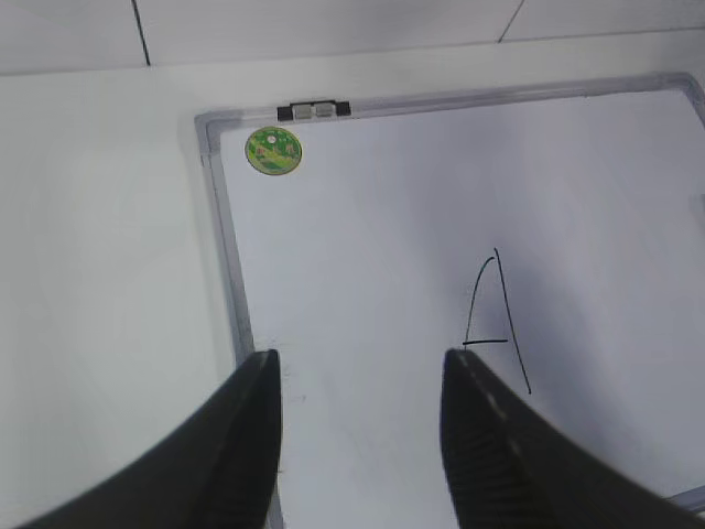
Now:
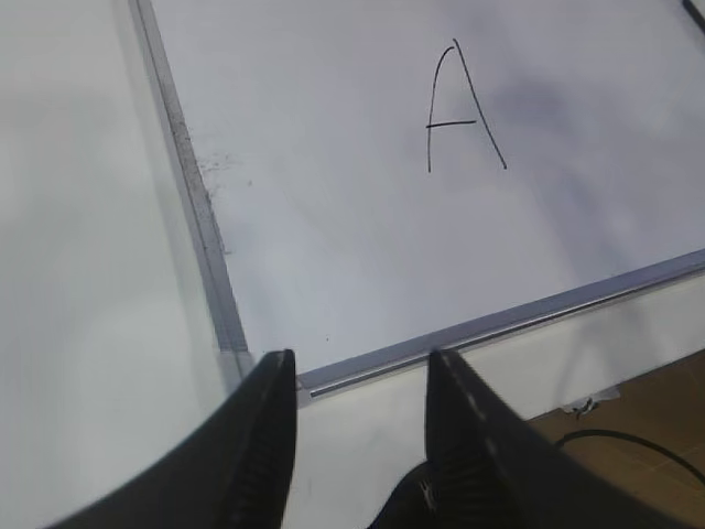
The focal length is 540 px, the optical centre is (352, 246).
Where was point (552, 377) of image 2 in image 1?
out of view
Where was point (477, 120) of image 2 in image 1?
[509, 339]
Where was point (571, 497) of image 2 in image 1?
on the gripper
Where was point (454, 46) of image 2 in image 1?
[494, 256]
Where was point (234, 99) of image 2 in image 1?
[295, 307]
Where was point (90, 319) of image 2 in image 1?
out of view
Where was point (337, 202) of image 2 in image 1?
[379, 421]
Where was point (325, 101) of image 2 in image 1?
[375, 312]
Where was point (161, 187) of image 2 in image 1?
hidden
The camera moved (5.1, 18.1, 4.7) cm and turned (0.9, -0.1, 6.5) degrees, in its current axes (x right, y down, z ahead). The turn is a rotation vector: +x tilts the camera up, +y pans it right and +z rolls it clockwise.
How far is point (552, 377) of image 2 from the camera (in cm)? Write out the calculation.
Same point in image 1: out of view, so can't triangulate
Depth by eye ~ 37.3 cm
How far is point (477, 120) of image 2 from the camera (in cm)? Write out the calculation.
Same point in image 1: (509, 339)
Lens distortion: small
Corrected for the turn = (509, 339) rotated by (-0.9, 0.1, -6.5) degrees = (520, 329)
Parallax in y = 329 - 120 = 209 px
Pixels from centre = 329 - 246 = 83 px
Depth = (focal length * move down - pixels from centre * move ahead) / parallax = (540 * 18.1 - 83 * 4.7) / 209 = (9774 - 390.1) / 209 = 9383.9 / 209 = 44.9 cm
